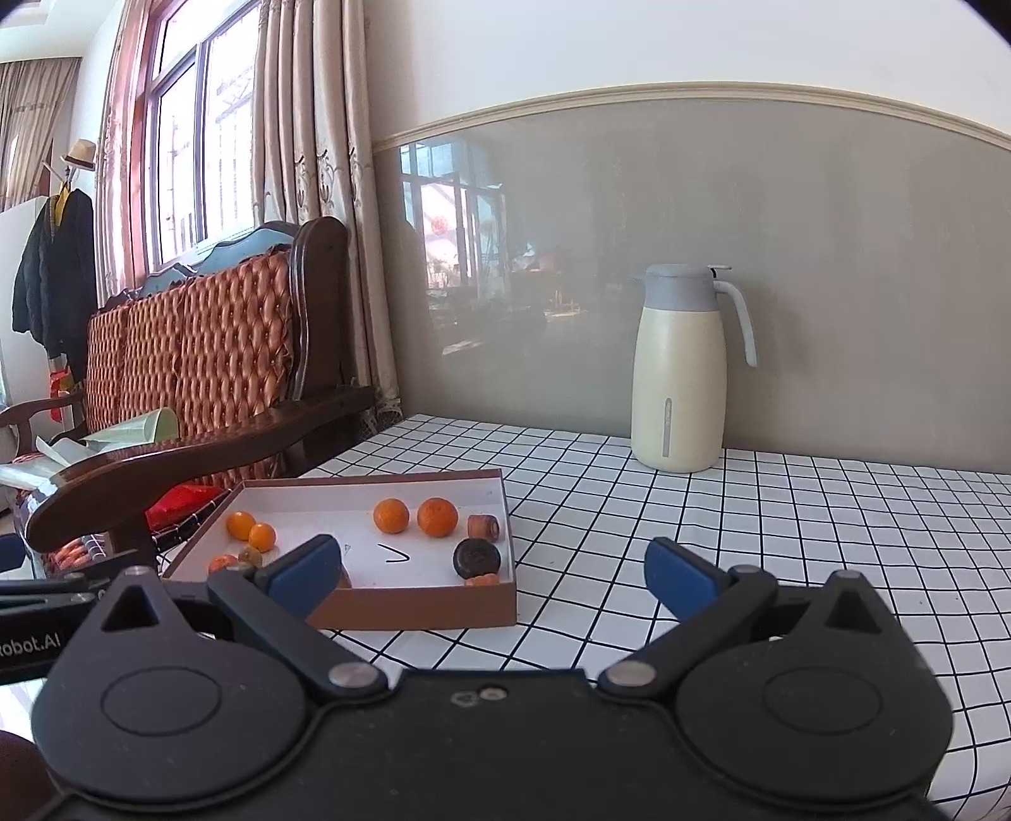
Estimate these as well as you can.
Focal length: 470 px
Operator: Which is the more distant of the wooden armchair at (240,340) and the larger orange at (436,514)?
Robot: wooden armchair
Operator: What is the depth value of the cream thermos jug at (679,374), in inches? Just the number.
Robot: 22.2
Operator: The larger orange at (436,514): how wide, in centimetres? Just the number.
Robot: 4.4
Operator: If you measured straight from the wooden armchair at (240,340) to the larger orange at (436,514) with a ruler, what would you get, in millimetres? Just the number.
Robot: 645
